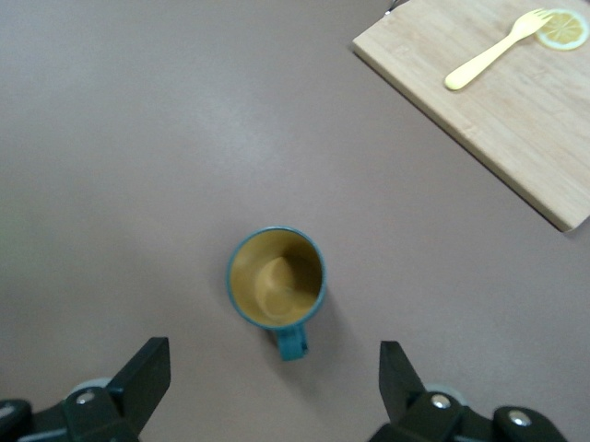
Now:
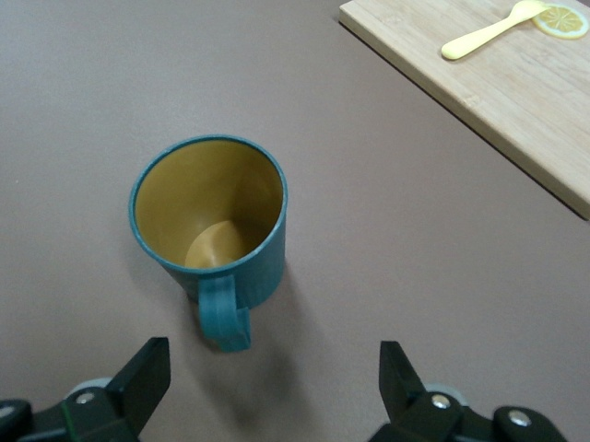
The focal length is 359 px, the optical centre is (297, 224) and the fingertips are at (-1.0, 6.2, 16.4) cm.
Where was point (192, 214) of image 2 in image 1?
[257, 263]
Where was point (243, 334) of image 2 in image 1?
[304, 350]
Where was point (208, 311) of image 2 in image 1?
[284, 349]
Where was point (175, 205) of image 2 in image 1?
[248, 265]
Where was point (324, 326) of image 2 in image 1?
[357, 330]
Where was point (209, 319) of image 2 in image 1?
[285, 353]
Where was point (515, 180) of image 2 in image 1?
[506, 201]
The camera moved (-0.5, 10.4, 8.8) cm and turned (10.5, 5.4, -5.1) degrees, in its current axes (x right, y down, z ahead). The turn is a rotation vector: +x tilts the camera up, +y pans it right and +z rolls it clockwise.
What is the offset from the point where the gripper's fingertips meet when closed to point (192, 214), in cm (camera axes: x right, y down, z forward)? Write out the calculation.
Match in image 1: (257, 263)
Lens distortion: small
With the camera's turn undone = (257, 263) rotated by (-10.5, -5.4, 5.1) degrees = (214, 327)
Shift in y = 327 - 214 = 113 px
Pixels from centre = 327 - 224 = 103 px
Depth = (focal length × move down - pixels from centre × move ahead) / shift = (359 × 10.4 - 103 × 8.8) / 113 = (3733.6 - 906.4) / 113 = 2827.2 / 113 = 25.0 cm
Right of the camera = (x - centre x) × depth / focal length = (192 - 297) × 25.0 / 359 = -7.3 cm
Down from the camera = (y - centre y) × depth / focal length = (214 - 224) × 25.0 / 359 = -0.7 cm
Offset = (right, down, depth) - fingertips = (-7.3, -0.7, 25.0) - (-1.0, 6.2, 16.4) = (-6.3, -6.9, 8.6) cm
Between the fingers? no
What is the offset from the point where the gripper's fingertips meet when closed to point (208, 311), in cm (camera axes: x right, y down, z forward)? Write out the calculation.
Match in image 1: (284, 349)
Lens distortion: small
With the camera's turn undone = (284, 349) rotated by (-10.5, -5.4, 5.1) degrees = (232, 427)
Shift in y = 427 - 311 = 116 px
Pixels from centre = 427 - 224 = 203 px
Depth = (focal length × move down - pixels from centre × move ahead) / shift = (359 × 10.4 - 203 × 8.8) / 116 = (3733.6 - 1786.4) / 116 = 1947.2 / 116 = 16.8 cm
Right of the camera = (x - centre x) × depth / focal length = (208 - 297) × 16.8 / 359 = -4.2 cm
Down from the camera = (y - centre y) × depth / focal length = (311 - 224) × 16.8 / 359 = 4.1 cm
Offset = (right, down, depth) - fingertips = (-4.2, 4.1, 16.8) - (-1.0, 6.2, 16.4) = (-3.2, -2.1, 0.4) cm
Between the fingers? no
